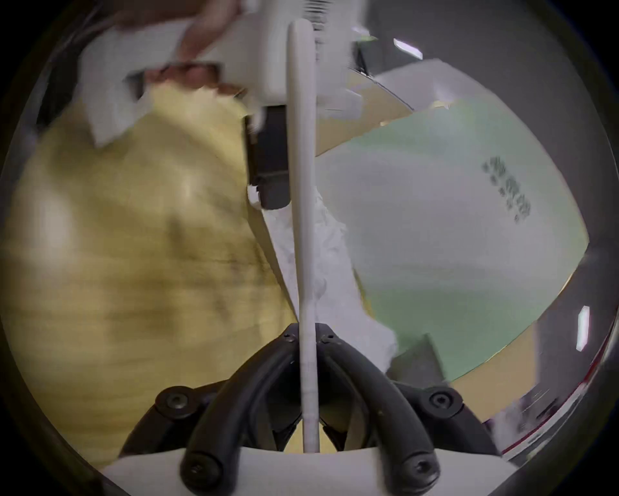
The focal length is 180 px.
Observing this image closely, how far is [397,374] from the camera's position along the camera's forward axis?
356mm

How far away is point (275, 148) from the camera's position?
115mm

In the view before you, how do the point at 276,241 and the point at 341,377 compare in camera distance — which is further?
the point at 276,241

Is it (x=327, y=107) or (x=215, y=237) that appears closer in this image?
(x=327, y=107)

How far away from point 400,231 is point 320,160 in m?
0.50

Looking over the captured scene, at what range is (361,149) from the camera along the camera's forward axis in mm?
748

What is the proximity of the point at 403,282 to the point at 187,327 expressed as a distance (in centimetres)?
65.0

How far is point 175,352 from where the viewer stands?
9.0 centimetres

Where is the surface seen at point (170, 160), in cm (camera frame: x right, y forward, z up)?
(-14.9, 14.5, 9.4)

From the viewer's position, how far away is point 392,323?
1.911 feet

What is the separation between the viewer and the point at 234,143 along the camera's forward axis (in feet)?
0.97

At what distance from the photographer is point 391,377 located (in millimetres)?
363

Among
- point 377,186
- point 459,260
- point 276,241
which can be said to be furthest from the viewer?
point 377,186

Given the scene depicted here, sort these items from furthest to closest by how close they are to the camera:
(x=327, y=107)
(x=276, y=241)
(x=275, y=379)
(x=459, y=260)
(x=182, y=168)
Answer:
1. (x=459, y=260)
2. (x=276, y=241)
3. (x=182, y=168)
4. (x=327, y=107)
5. (x=275, y=379)

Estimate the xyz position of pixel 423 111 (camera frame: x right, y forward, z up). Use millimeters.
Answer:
(586, 651, 703)

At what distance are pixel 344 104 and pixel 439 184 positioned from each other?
2.308ft

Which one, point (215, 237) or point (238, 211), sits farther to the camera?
point (238, 211)

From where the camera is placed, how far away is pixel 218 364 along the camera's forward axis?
11.2cm

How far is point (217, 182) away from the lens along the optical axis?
0.684 feet

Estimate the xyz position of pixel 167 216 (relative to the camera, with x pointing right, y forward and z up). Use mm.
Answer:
(-124, 127, 27)

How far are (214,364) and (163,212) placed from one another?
0.434ft

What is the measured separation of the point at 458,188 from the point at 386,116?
1.671 ft

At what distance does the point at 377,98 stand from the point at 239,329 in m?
1.20
